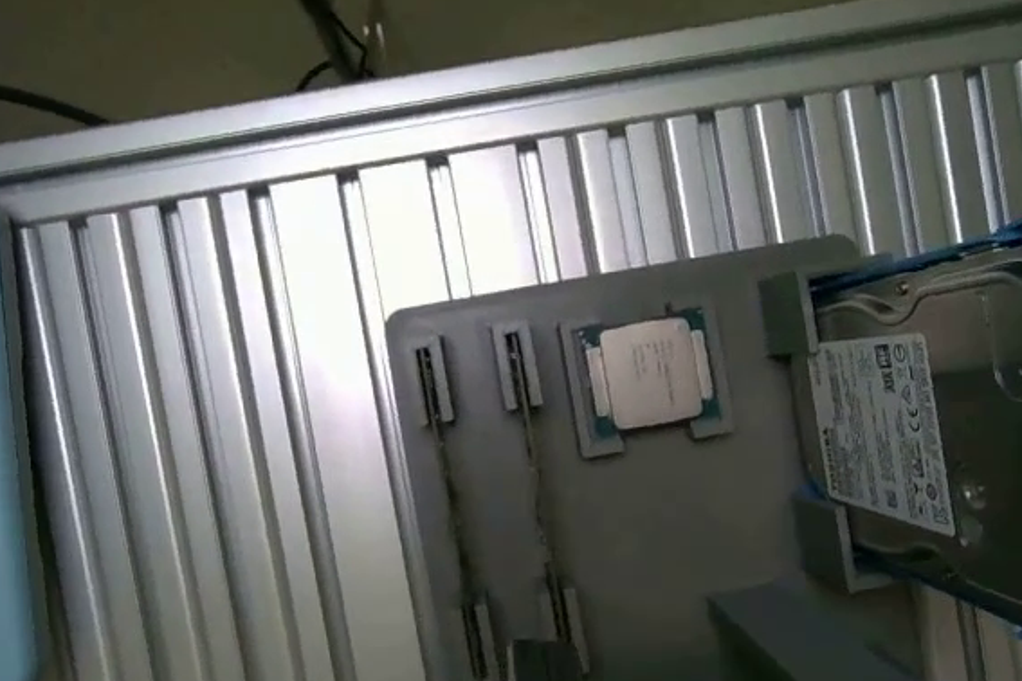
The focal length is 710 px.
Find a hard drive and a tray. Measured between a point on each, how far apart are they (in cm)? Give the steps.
Hard drive: at (921, 431), depth ≈ 21.5 cm
Tray: at (669, 552), depth ≈ 30.5 cm
Offset in the image plane ≈ 7.8 cm
Depth offset = 30.5 - 21.5 = 9.0 cm
Distance = √(offset in the image plane² + depth offset²) = √(7.8² + 9.0²) = 11.9 cm
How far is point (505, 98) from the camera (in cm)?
31.6
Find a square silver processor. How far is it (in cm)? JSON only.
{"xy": [655, 375], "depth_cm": 29.1}
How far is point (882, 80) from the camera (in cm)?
31.2
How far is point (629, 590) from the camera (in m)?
0.305
